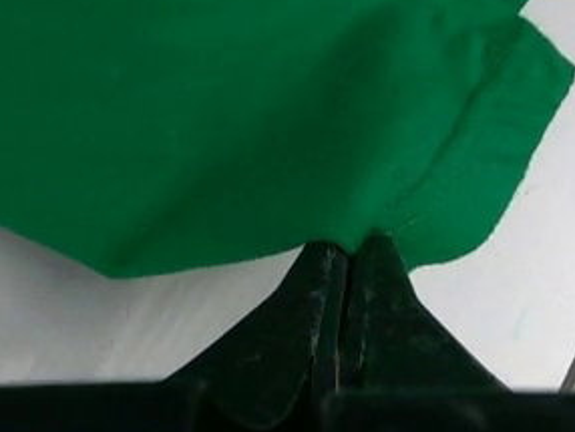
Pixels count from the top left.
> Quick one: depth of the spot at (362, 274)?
It's about 0.116 m away.
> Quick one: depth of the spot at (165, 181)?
It's about 0.178 m away.
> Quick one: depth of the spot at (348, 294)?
It's about 0.109 m away.
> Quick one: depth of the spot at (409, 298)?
It's about 0.106 m away.
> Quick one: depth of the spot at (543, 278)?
It's about 0.254 m away.
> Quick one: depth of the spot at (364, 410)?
It's about 0.034 m away.
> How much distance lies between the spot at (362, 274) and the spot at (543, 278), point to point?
They're about 0.157 m apart.
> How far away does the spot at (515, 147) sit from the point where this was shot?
About 0.222 m from the camera.
